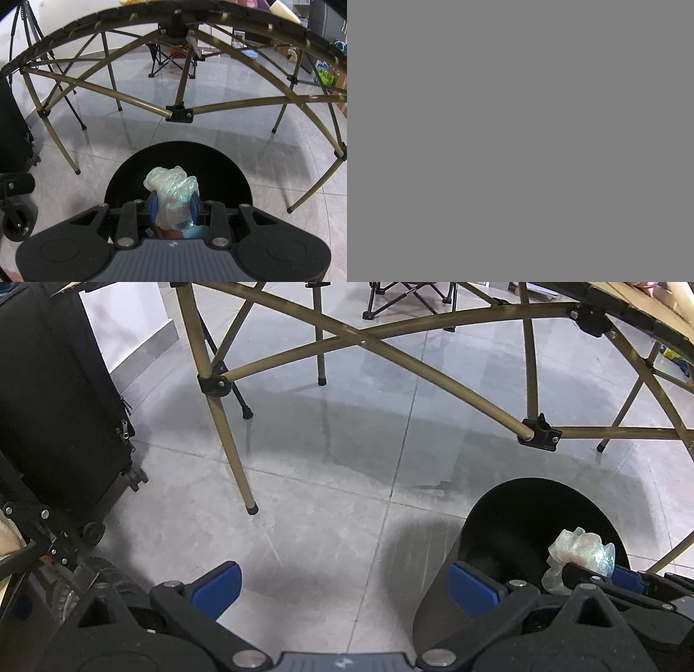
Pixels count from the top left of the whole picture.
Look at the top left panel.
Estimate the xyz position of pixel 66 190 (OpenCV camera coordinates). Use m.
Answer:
(-0.429, 0.133, 0.530)

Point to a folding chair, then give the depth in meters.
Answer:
(171,58), 0.985 meters

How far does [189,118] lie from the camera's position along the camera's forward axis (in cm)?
27.9

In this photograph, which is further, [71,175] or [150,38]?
[71,175]

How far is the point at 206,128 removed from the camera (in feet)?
2.38

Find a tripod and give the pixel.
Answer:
(33, 22)

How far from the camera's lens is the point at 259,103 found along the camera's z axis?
22.7 cm

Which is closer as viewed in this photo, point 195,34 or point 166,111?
point 195,34

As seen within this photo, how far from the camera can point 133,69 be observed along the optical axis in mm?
1263

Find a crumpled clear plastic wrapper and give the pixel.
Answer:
(173, 195)

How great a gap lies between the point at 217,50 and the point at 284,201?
1670mm

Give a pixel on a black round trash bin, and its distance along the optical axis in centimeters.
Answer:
[227,173], 27.2 centimeters

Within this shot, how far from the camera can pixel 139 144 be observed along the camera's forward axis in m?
0.67

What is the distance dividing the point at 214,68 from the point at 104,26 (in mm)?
1318

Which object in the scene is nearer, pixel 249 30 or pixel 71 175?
pixel 249 30

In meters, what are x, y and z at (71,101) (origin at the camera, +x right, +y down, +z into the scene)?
(-0.775, -0.416, 0.980)

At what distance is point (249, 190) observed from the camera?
0.22 m

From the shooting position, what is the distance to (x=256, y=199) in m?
0.50

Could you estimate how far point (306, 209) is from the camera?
1.470 ft

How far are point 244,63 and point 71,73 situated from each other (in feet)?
6.65

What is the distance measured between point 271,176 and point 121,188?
55.6 cm
